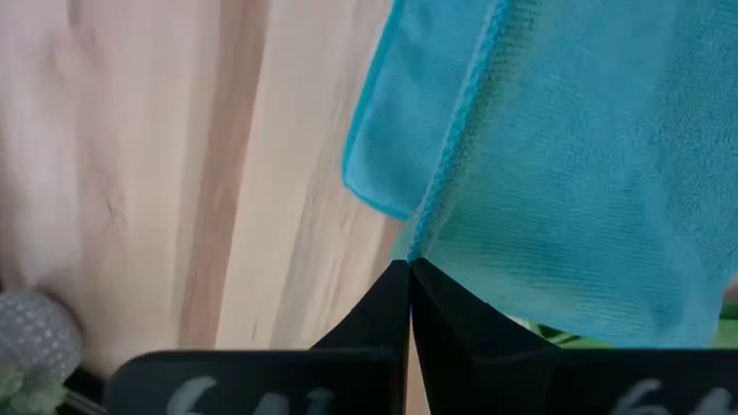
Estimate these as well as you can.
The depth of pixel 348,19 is 17.9cm.
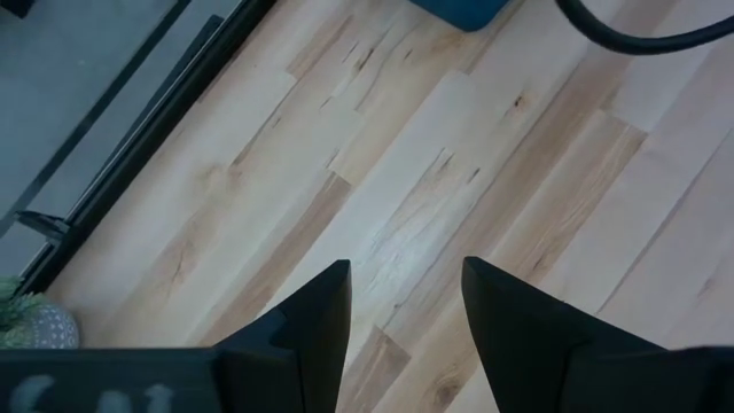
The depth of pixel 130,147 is 41.7cm.
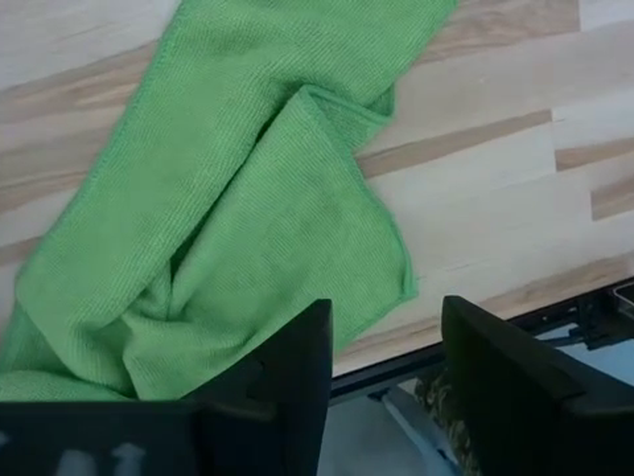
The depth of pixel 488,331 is 8.1cm.
